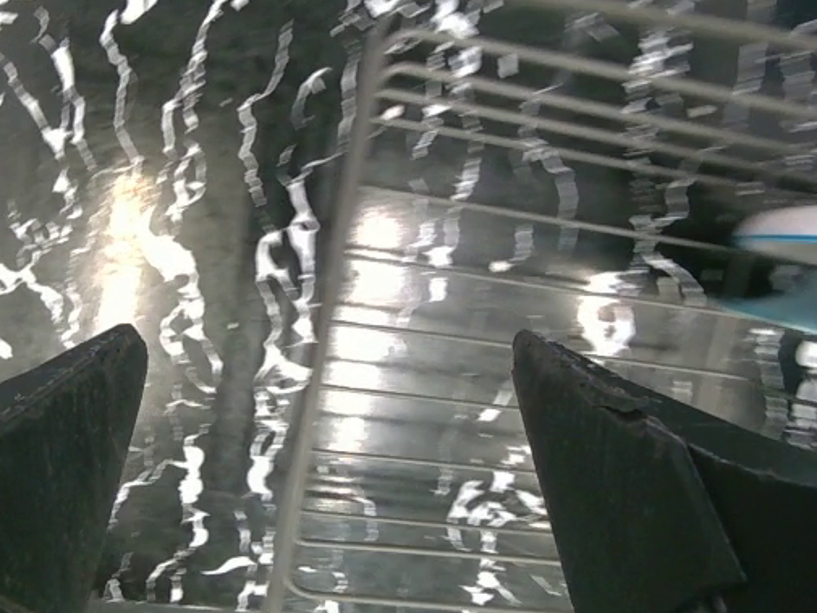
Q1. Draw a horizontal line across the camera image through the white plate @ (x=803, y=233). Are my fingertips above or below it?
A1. below

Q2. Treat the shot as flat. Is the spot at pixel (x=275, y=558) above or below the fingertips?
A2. below

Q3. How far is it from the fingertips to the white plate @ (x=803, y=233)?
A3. approx. 171 millimetres

